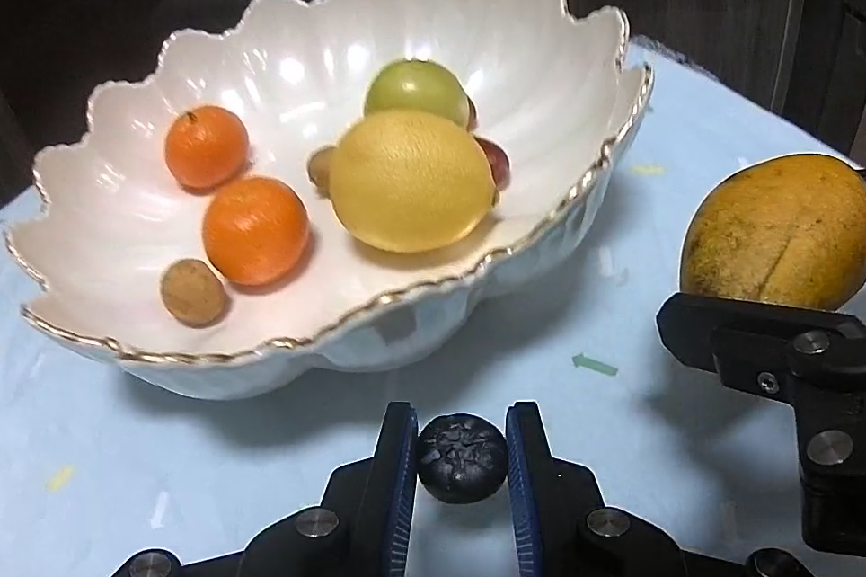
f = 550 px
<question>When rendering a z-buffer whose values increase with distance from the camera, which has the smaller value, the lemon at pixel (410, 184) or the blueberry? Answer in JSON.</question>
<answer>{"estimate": "the blueberry"}</answer>
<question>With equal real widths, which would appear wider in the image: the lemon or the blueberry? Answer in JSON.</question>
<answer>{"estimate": "the blueberry"}</answer>
